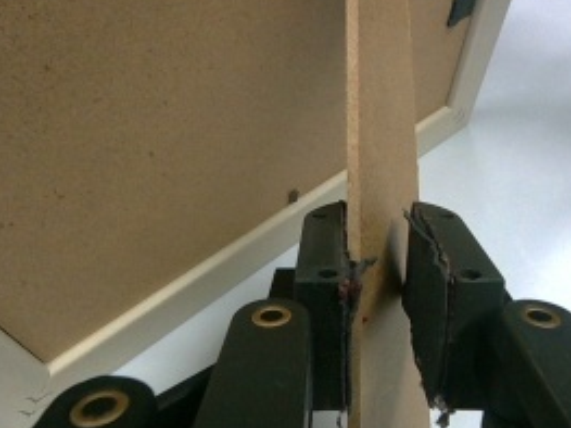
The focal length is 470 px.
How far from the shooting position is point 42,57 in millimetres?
112

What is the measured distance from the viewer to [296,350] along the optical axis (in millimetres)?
64

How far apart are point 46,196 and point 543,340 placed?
0.12m

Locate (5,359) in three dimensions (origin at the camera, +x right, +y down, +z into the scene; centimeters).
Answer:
(-8.5, 4.4, 15.1)

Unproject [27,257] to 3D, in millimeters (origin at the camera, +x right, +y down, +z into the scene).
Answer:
(-71, 12, 139)

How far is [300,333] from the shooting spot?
0.220ft

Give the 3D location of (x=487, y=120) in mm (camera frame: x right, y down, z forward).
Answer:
(116, -54, 262)

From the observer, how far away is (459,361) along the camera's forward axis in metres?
0.07

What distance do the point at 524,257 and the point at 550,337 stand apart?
160 millimetres

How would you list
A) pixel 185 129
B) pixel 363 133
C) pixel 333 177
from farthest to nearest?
pixel 333 177 → pixel 185 129 → pixel 363 133

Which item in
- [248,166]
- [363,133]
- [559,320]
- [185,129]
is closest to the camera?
[559,320]

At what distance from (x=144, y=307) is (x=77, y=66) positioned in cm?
9.3

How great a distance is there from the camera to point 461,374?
0.245 ft

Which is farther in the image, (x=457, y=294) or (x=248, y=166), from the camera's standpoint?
(x=248, y=166)

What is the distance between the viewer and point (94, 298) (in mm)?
164

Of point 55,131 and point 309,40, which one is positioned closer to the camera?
point 55,131

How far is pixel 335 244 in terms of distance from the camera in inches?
3.41

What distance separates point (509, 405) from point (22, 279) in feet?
0.43

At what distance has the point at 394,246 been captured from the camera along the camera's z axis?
3.90 inches

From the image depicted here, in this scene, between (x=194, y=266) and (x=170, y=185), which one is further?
(x=194, y=266)

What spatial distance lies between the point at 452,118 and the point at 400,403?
18.8 centimetres

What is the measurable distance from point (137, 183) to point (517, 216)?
172 millimetres

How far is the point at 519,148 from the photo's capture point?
247 mm
